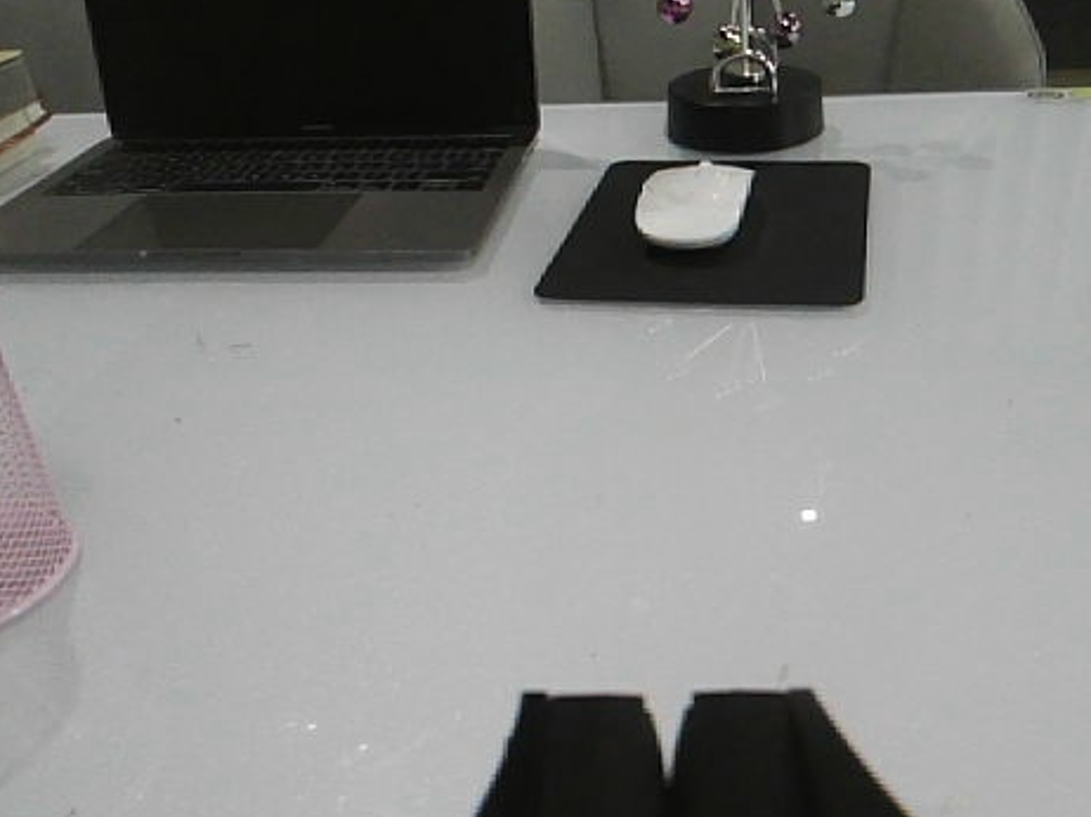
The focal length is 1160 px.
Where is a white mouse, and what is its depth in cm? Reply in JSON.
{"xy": [695, 206], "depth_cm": 61.9}
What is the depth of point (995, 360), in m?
0.51
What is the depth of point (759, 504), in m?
0.42
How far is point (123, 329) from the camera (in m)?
0.57
